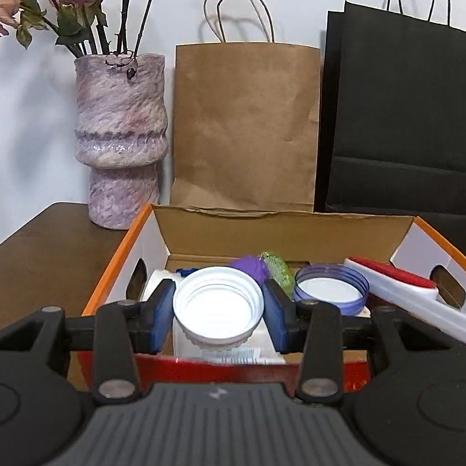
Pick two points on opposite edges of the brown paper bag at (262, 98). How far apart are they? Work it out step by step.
Physical span ≈ 20.2 cm
Opposite edges: (174, 95), (319, 100)
Span in the image = √((319 − 174)² + (100 − 95)²) = 145 px
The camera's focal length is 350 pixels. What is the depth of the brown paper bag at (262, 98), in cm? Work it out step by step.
Distance = focal length × physical span / span in the image = 350 × 20.2 / 145 = 48.8 cm
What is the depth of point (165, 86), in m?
0.496
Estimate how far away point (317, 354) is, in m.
0.074
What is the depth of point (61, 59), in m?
0.505
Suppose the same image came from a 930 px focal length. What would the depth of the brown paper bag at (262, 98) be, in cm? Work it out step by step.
Distance = focal length × physical span / span in the image = 930 × 20.2 / 145 = 129.6 cm
